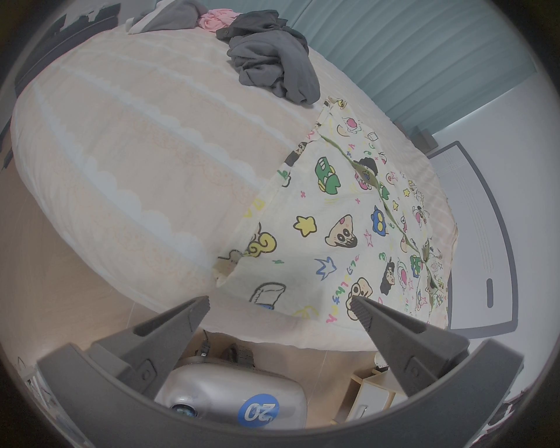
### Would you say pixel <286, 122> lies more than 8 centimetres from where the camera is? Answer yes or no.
yes

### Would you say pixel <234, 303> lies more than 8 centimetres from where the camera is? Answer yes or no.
yes

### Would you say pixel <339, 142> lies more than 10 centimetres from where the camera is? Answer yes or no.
yes

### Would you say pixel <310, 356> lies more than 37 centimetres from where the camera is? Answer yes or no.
yes

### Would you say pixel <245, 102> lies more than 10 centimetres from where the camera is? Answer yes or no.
yes

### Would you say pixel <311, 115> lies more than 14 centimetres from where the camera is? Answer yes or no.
yes

